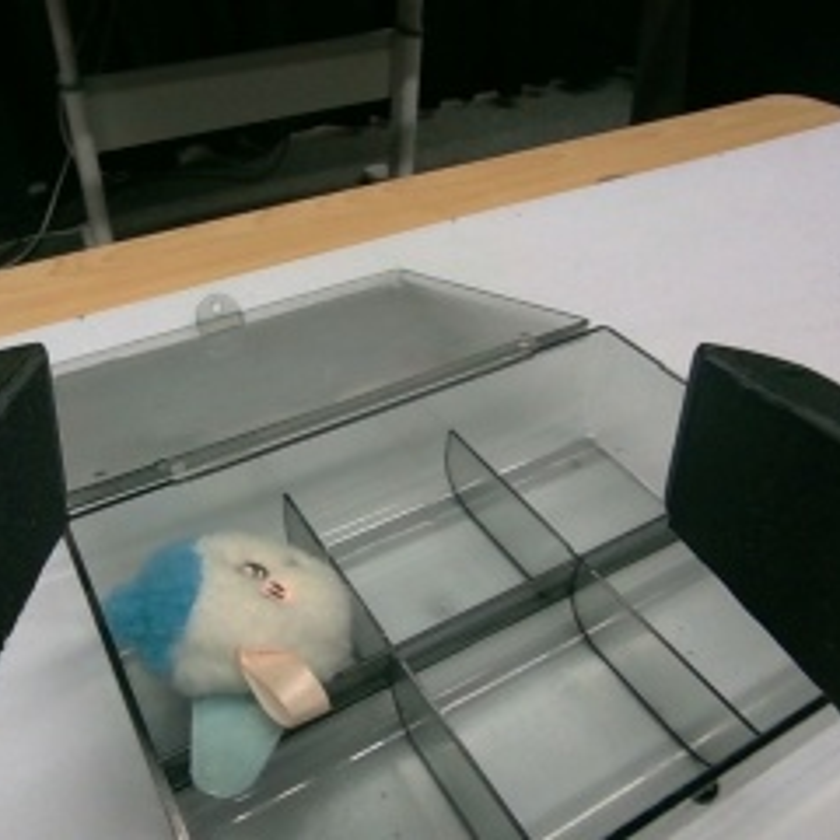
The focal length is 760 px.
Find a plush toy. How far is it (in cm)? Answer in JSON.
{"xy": [232, 614], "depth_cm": 16.5}
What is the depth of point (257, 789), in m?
0.179
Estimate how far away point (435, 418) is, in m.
0.240
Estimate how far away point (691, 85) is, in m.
1.319
